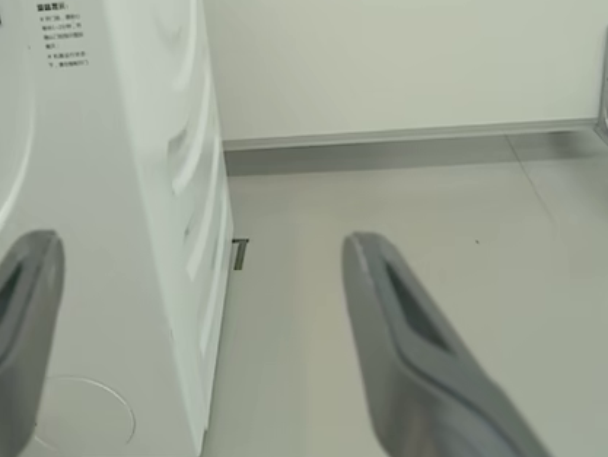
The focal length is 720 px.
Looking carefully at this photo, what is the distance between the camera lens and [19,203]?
1.714 feet

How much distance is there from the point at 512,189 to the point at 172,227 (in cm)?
68.8

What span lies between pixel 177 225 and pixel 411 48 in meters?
0.592

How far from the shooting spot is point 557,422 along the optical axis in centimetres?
74.6

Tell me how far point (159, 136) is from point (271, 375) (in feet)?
1.154

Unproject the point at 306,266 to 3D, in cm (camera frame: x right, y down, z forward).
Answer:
(0.1, 5.0, 98.9)

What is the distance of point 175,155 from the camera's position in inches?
24.55

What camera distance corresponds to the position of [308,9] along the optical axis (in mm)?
1041

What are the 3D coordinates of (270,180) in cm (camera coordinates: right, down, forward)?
(-5.8, -8.1, 120.4)

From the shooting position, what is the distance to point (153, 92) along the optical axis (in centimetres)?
55.1

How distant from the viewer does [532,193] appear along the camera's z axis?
3.723ft

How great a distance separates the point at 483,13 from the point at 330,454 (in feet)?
2.160

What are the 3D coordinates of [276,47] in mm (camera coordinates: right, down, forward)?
(-43, -264, 1069)

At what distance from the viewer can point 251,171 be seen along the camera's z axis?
4.044ft

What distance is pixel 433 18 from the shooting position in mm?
1059

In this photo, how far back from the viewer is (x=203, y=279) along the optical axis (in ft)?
2.418

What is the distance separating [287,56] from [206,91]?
0.832ft
